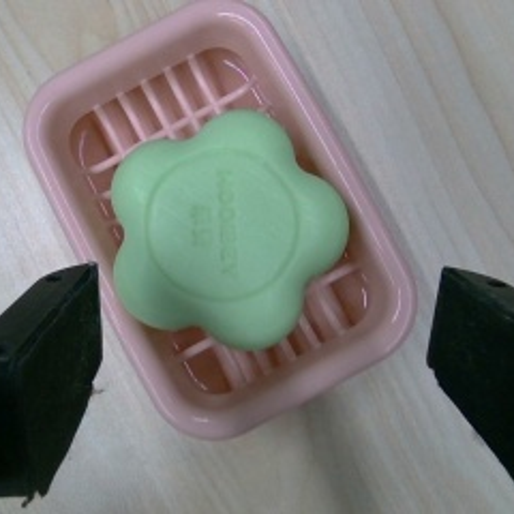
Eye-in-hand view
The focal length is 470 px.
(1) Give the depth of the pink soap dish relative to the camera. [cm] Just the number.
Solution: 16
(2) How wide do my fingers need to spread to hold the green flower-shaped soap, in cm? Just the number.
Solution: 6
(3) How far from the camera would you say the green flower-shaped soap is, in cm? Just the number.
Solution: 12
